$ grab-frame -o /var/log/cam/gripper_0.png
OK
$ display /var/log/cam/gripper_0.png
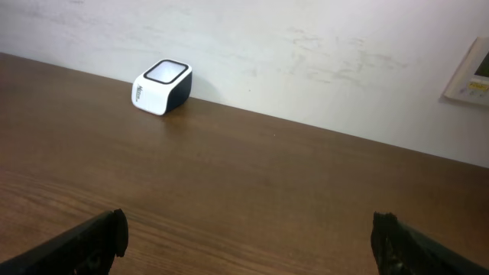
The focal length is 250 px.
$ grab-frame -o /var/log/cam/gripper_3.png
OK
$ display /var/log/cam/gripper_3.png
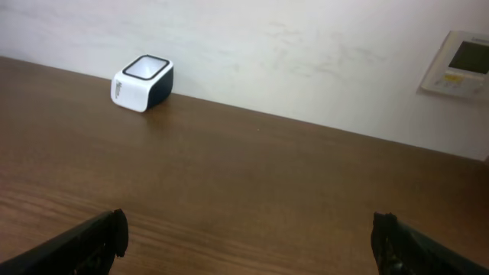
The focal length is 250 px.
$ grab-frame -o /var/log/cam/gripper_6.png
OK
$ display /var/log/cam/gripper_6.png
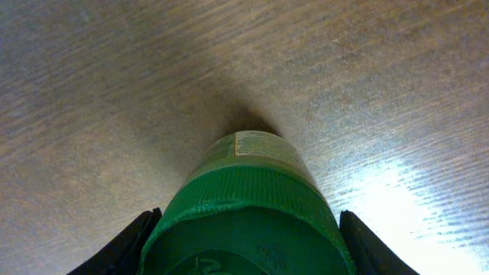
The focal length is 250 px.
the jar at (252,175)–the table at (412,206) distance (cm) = 14.2
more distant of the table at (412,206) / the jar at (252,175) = table
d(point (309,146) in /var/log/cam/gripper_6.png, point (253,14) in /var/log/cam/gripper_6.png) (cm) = 8.7
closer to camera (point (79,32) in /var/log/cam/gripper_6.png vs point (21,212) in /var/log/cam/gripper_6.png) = point (79,32) in /var/log/cam/gripper_6.png
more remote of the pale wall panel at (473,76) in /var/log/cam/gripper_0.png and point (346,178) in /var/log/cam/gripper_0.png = pale wall panel at (473,76) in /var/log/cam/gripper_0.png
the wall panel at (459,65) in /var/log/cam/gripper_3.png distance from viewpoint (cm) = 53.1
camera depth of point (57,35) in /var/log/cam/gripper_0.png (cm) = 63.8
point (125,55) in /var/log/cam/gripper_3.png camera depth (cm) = 60.7
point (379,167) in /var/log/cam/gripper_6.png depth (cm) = 15.8
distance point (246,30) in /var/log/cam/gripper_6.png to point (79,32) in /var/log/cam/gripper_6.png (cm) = 10.4
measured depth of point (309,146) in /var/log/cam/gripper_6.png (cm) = 15.8
